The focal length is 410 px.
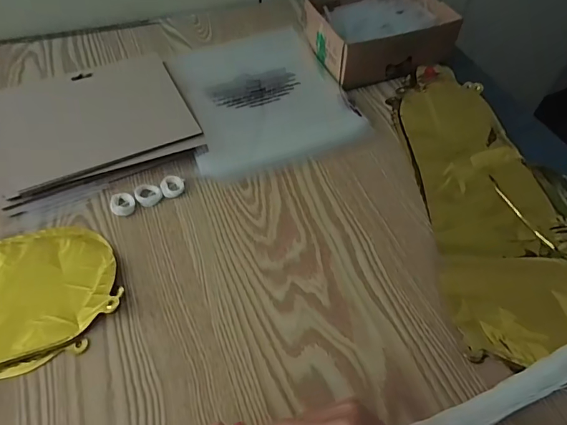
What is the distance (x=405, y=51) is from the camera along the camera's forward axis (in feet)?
1.79

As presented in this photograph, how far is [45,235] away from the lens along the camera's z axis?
0.42m

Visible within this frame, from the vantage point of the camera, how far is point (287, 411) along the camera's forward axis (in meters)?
0.33

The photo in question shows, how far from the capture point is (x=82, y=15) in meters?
0.68

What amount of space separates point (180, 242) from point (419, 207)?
0.26m

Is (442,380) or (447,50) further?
(447,50)

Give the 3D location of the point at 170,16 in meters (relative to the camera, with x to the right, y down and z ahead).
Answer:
(-0.177, -0.310, 0.653)

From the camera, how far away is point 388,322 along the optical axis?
1.225 feet

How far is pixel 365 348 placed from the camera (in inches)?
14.15

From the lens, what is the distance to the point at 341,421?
9.04 inches

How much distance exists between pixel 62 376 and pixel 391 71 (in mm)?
506

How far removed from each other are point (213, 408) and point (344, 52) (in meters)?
0.42

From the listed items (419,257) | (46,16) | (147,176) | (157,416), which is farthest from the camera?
(46,16)

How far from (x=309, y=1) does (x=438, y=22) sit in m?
0.18

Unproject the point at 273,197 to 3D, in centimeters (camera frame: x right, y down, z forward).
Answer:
(-1.1, -1.6, 45.3)

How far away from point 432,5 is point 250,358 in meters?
0.55

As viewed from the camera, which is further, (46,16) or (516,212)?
(46,16)

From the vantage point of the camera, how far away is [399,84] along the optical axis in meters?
0.57

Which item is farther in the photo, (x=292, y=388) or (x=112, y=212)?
(x=112, y=212)

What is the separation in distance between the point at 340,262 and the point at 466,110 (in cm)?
28.7

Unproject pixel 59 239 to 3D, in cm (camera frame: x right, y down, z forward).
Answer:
(-21.7, 2.6, 41.4)

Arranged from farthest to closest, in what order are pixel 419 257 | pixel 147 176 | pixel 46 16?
pixel 46 16 > pixel 147 176 > pixel 419 257

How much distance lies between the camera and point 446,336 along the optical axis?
36.5cm
